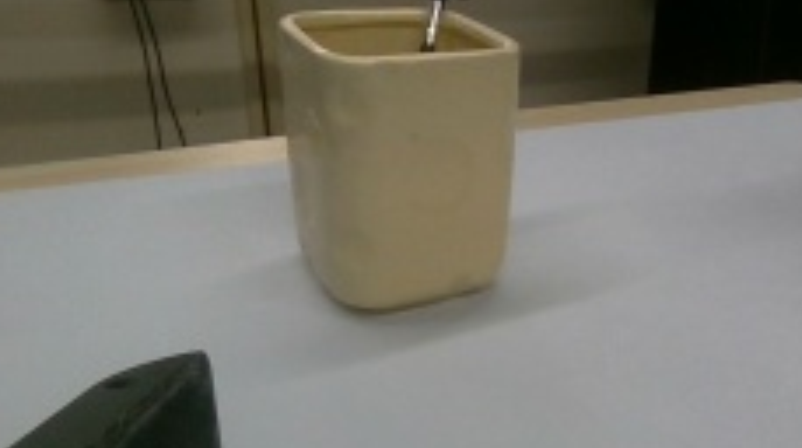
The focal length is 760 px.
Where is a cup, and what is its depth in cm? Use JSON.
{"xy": [404, 155], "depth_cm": 28.8}
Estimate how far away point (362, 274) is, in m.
0.311
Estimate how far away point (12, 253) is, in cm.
35.3
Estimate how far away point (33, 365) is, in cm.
28.4
